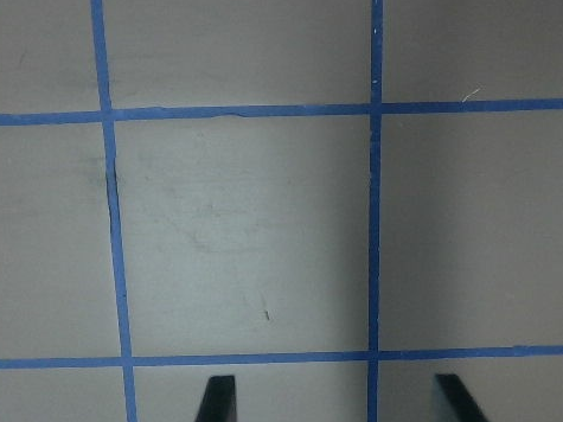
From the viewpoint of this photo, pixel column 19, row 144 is 0.50 meters away.
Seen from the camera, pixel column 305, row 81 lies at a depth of 0.48 meters.
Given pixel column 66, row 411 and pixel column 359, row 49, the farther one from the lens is pixel column 66, row 411.
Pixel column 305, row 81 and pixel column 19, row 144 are 0.26 meters apart.
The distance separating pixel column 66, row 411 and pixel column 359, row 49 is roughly 0.45 meters.
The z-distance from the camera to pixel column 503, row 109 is 0.49 meters.
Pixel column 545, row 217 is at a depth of 0.51 meters.
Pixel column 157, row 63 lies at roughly 0.48 meters from the camera.
